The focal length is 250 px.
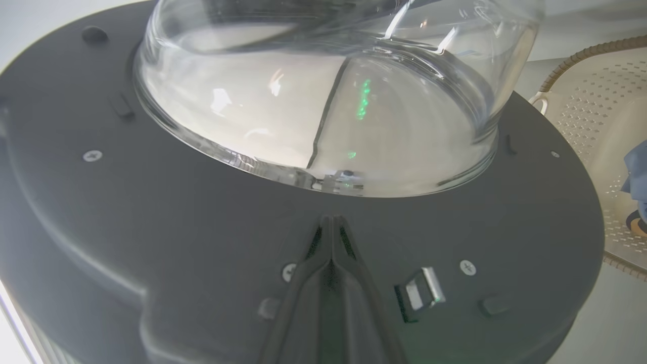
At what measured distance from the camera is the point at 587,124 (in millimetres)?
345

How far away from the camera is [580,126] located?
34.7 centimetres

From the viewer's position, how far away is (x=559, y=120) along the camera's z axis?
0.34 m

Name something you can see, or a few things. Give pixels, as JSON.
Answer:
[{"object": "glass bowl", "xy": [324, 101]}, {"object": "metal latch", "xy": [425, 290]}]

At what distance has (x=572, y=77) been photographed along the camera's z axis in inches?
12.43

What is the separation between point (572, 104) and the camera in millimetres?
334
